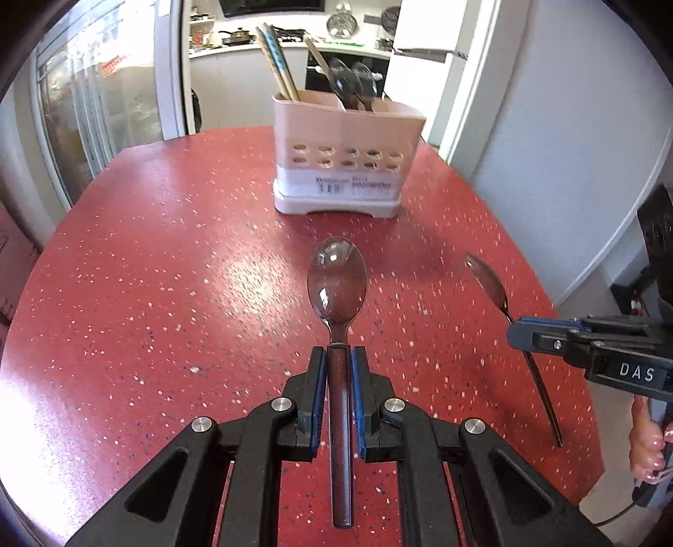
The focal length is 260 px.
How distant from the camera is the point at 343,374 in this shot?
115mm

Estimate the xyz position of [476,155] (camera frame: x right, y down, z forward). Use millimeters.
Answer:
(299, -289, 458)

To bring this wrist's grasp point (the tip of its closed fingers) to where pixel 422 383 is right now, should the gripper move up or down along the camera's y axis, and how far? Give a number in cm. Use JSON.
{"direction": "down", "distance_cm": 4.0}

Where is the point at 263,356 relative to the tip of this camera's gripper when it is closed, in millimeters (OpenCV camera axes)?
(-57, 16, 53)

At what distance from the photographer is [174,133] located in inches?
17.95

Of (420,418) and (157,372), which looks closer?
(420,418)

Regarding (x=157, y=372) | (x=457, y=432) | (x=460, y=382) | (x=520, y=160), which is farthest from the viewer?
(x=520, y=160)

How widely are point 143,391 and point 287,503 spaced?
13.4 centimetres

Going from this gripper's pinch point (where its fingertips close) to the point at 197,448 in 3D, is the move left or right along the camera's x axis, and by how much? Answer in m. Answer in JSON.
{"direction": "left", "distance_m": 0.040}

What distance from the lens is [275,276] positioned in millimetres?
231

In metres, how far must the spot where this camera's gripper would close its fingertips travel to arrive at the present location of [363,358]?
0.025

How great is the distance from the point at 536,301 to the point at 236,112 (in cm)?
215.1

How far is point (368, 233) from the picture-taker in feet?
0.927

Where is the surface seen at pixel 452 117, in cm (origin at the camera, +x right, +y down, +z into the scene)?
(24.5, -36.8, 43.4)

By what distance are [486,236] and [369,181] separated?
186mm

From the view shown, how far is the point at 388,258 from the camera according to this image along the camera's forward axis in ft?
0.861

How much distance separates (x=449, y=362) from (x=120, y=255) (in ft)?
1.189

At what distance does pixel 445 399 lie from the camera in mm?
178

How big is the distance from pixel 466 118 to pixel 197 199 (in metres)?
0.505

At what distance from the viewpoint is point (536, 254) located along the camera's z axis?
26.89 inches

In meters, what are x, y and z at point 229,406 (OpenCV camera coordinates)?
(-0.077, 0.083, 0.157)

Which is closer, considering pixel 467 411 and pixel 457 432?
pixel 457 432

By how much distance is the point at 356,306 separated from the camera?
0.439 ft

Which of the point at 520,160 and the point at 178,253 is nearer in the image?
the point at 178,253

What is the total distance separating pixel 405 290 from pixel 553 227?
2.329ft

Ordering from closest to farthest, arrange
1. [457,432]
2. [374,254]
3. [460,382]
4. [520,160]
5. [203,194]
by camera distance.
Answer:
1. [457,432]
2. [460,382]
3. [374,254]
4. [203,194]
5. [520,160]

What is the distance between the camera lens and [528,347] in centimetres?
13.1
